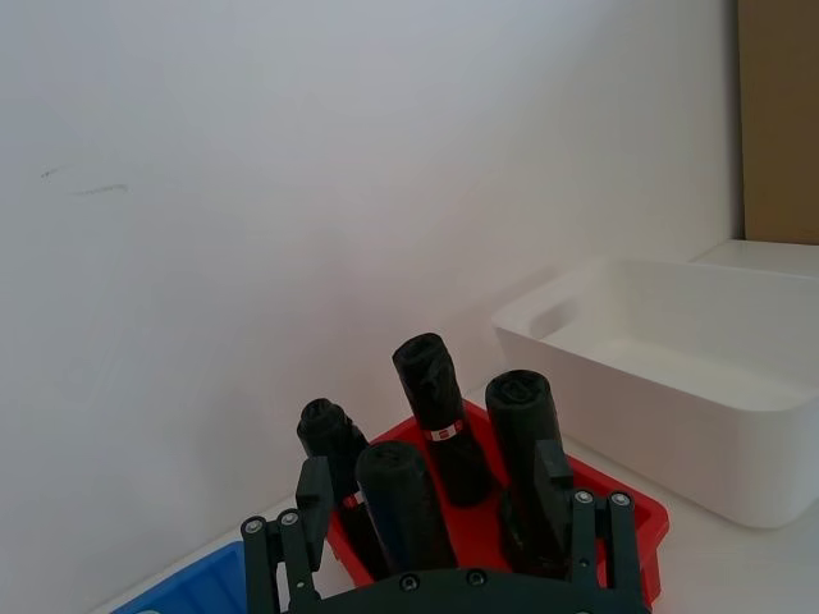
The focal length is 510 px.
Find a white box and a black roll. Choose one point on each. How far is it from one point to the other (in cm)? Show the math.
White box: pixel (681, 367), depth ≈ 54.2 cm
Black roll: pixel (422, 361), depth ≈ 39.1 cm
Offset across the image ≈ 28.4 cm
Depth offset = 54.2 - 39.1 = 15.1 cm
Total distance = sqrt(offset across the image^2 + depth offset^2) = sqrt(28.4^2 + 15.1^2) = 32.2 cm
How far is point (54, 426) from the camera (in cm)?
41.9
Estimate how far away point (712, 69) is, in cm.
75.2
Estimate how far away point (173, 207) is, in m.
0.438
